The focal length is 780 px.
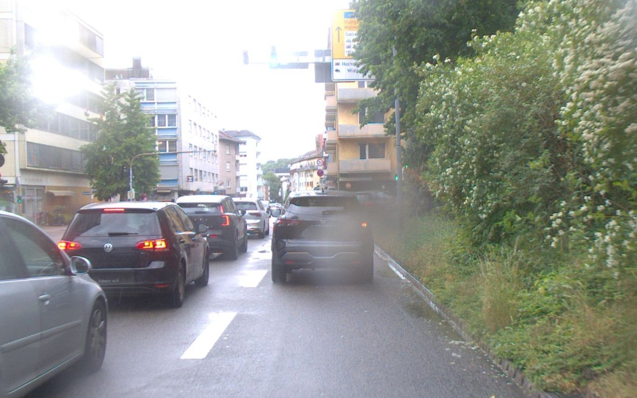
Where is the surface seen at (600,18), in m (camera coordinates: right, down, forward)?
(2.37, -1.45, 6.51)

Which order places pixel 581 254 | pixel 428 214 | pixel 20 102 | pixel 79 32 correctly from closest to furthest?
pixel 581 254
pixel 428 214
pixel 20 102
pixel 79 32

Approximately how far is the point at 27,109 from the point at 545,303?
26171 mm

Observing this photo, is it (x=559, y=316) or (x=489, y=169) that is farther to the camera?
(x=489, y=169)

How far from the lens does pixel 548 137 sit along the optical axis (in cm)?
976

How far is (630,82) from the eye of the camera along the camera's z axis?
17.5 ft

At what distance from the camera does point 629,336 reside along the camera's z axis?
5609mm

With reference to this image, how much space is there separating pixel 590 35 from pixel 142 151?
224ft

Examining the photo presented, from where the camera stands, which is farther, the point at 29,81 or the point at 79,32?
the point at 79,32

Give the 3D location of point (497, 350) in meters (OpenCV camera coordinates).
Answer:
(1.61, 1.30, 6.96)

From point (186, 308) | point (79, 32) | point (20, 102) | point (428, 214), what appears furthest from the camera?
point (79, 32)

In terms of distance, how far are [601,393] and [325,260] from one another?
829 cm

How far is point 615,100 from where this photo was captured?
225 inches

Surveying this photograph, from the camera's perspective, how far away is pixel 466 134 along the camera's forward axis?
36.5 ft

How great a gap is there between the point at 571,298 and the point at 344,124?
59959mm

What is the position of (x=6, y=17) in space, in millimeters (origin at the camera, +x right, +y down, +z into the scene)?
(-24082, -13329, 60851)

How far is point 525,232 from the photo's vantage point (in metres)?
8.50

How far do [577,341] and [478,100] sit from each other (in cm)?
556

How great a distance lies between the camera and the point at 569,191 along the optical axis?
9023 millimetres

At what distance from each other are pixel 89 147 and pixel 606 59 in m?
70.4

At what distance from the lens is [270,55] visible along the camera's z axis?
34.5 meters

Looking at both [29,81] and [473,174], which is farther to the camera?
[29,81]

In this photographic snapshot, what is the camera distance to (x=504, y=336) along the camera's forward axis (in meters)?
7.10
